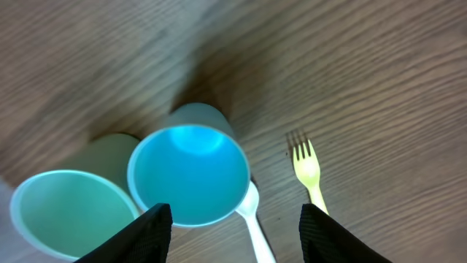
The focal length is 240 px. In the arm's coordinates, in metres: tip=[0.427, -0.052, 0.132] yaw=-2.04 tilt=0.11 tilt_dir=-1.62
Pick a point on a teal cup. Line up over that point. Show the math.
Teal cup: at (74, 207)
Where the gripper would land: (218, 117)
Offset right in the picture ~ -0.117 m
Offset up in the picture ~ -0.058 m
Picture right, in the arm's axes = (cos(yaw), sin(yaw)) = (cos(-2.04), sin(-2.04)) = (-0.452, -0.892)
Picture up, in the arm's axes = (-sin(yaw), cos(yaw)) = (0.892, -0.452)
Move = offset right * picture right + offset up * picture up = -0.117 * (-0.452, -0.892) + (-0.058) * (0.892, -0.452) = (0.001, 0.131) m
New position = tip + move = (0.427, -0.052) + (0.001, 0.131) = (0.428, 0.079) m
Distance to move = sqrt(0.001**2 + 0.131**2) = 0.131 m
Lined up already (within 0.02 m)? 0.131 >= 0.02, so no
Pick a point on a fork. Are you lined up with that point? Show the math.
Fork: at (307, 172)
Where the gripper would land: (218, 117)
Offset right in the picture ~ 0.092 m
Offset up in the picture ~ -0.063 m
Picture right, in the arm's axes = (cos(yaw), sin(yaw)) = (cos(-2.04), sin(-2.04)) = (-0.452, -0.892)
Picture up, in the arm's axes = (-sin(yaw), cos(yaw)) = (0.892, -0.452)
Move = offset right * picture right + offset up * picture up = 0.092 * (-0.452, -0.892) + (-0.063) * (0.892, -0.452) = (-0.098, -0.054) m
New position = tip + move = (0.427, -0.052) + (-0.098, -0.054) = (0.329, -0.106) m
Distance to move = sqrt((-0.098)**2 + (-0.054)**2) = 0.112 m
Lined up (within 0.02 m)? 0.112 >= 0.02, so no
